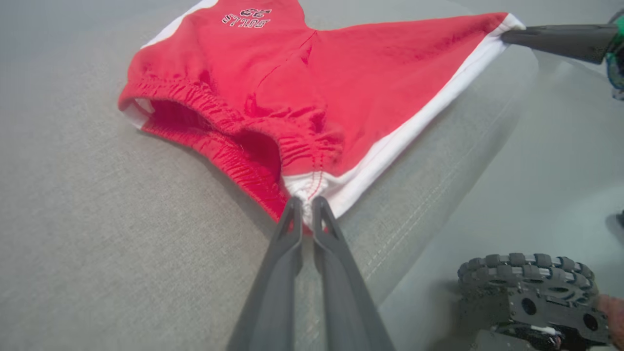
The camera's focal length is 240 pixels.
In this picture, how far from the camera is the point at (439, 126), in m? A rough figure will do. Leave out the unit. 0.25
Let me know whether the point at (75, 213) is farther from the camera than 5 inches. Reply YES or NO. YES
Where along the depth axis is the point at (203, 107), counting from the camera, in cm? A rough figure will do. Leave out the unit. 17
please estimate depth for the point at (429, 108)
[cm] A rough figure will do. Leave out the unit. 18
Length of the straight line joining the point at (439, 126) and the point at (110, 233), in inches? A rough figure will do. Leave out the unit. 12
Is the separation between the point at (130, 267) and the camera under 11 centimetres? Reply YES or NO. NO
